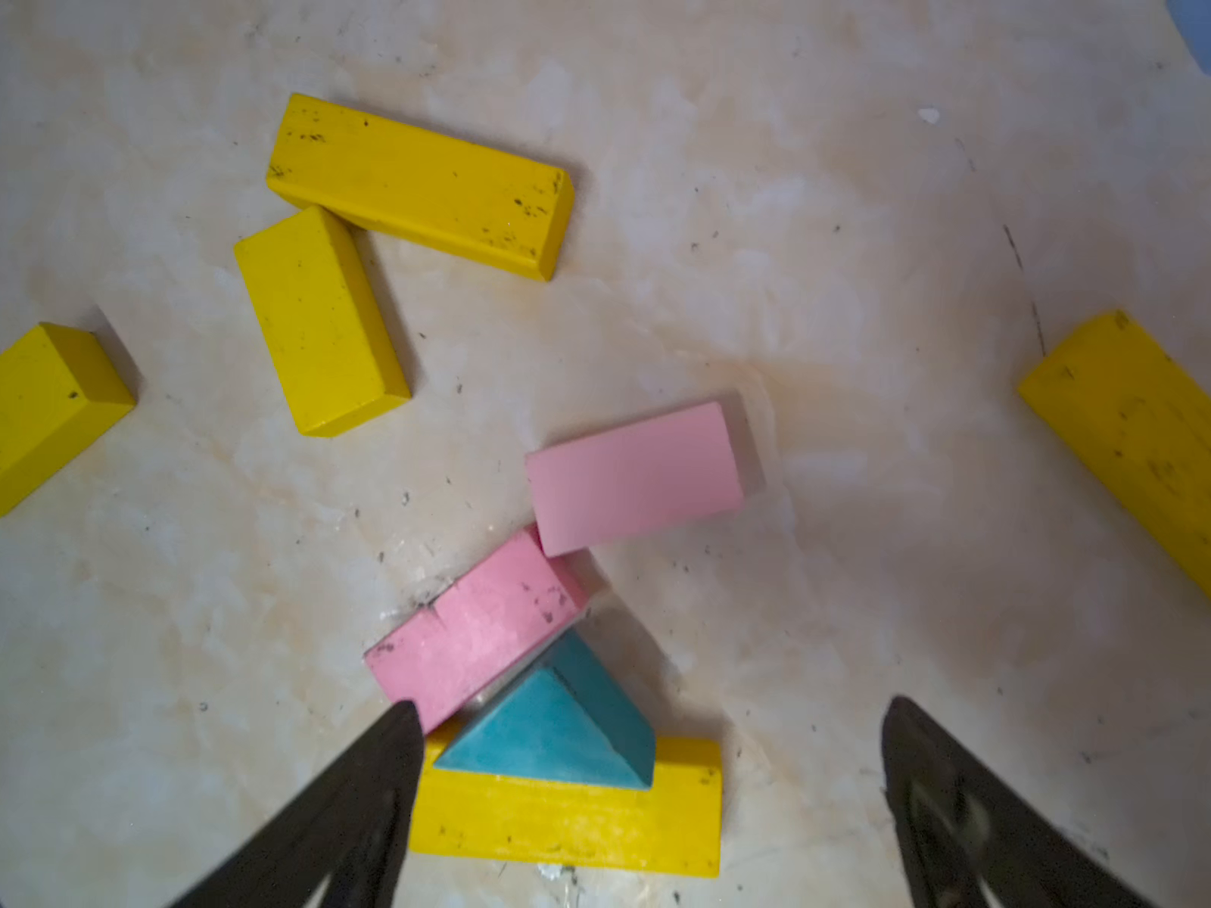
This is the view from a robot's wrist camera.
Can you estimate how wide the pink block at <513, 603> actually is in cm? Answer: about 2.8 cm
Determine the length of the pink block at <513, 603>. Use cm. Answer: about 6.3 cm
